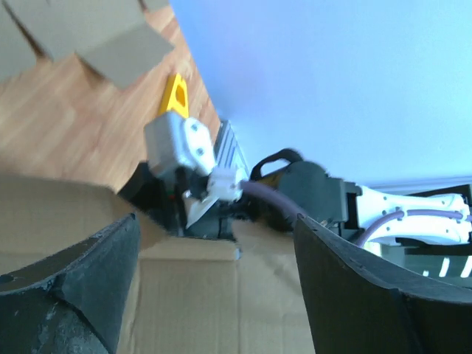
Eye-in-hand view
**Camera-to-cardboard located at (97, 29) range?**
395mm.

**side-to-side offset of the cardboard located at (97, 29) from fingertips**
Left by 152mm.

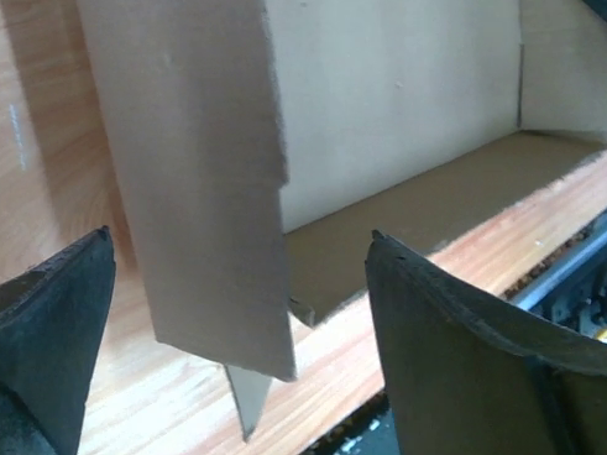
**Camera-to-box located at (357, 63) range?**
282mm.

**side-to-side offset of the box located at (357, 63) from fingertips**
Right by 60mm.

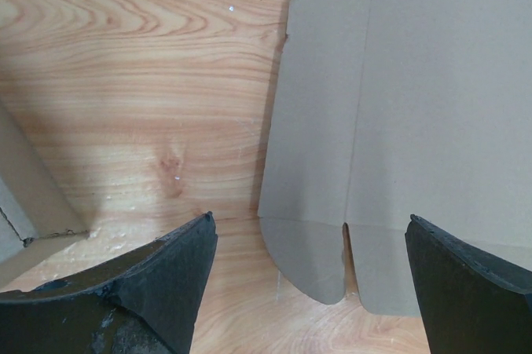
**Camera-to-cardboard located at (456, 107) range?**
275mm.

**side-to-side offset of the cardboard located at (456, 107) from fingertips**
Right by 117mm.

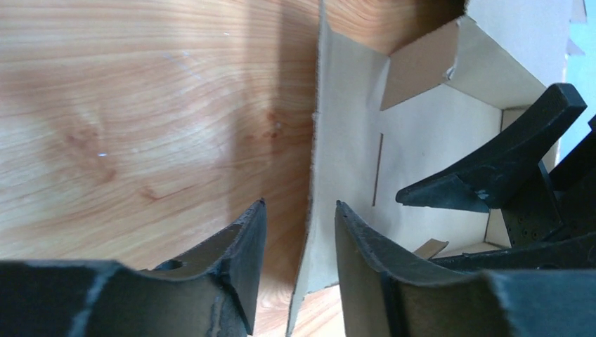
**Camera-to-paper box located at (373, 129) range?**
240mm.

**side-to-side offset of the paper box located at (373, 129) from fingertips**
Right by 56mm.

